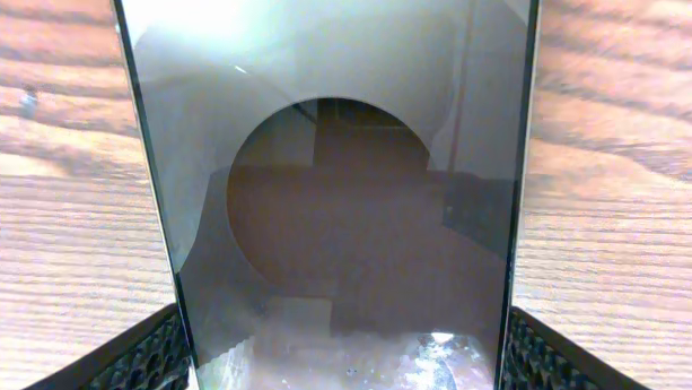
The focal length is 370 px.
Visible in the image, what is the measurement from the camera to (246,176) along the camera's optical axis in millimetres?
88

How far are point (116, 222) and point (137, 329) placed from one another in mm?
66

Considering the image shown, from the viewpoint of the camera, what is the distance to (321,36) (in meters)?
0.081

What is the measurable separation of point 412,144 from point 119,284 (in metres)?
0.120

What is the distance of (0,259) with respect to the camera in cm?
13.3

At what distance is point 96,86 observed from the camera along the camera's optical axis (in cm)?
11.8

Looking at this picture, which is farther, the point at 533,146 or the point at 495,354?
the point at 533,146

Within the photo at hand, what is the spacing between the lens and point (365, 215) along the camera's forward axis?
0.089 metres

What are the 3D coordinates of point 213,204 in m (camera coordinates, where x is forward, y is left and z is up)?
(0.090, 0.032, -0.002)

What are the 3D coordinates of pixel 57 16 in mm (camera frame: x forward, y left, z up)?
(113, 90, 55)

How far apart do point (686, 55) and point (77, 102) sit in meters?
0.194

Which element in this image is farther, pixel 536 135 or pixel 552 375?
pixel 536 135

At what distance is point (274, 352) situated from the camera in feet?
0.318

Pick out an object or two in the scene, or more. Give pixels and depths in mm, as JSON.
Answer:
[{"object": "glossy phone", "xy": [344, 197], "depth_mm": 88}]

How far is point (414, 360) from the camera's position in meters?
0.096

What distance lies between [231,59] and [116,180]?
72 millimetres

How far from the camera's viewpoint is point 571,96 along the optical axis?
11.6 centimetres

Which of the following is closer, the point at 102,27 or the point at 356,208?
the point at 356,208
